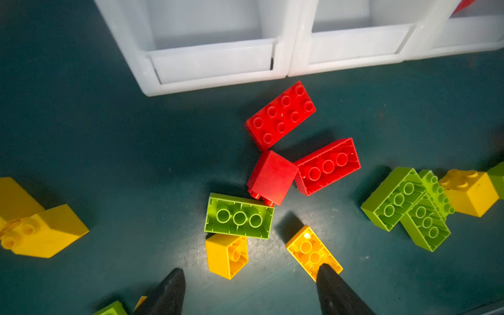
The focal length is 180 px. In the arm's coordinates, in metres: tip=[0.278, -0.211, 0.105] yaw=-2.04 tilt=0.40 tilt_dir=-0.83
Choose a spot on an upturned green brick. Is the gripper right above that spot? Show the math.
Upturned green brick: pixel (239, 216)
Spot straight below the gripper: (234, 221)
Error right in the picture ≈ 0.004 m
Error up in the picture ≈ 0.002 m
Picture right, in the arm's axes = (cos(yaw), sin(yaw)) = (cos(-2.04), sin(-2.04)) = (-0.452, -0.892)
Picture up, in the arm's axes = (-sin(yaw), cos(yaw)) = (0.892, -0.452)
Move = error right × picture right + error up × picture up = 0.004 × (-0.452, -0.892) + 0.002 × (0.892, -0.452) = (0.000, -0.004) m
Goal = tip + move = (0.278, -0.211) + (0.000, -0.004) = (0.278, -0.215) m
Length of the move = √(0.000² + (-0.004)²) = 0.004 m
Lined up (within 0.02 m)? 0.004 < 0.02, so yes
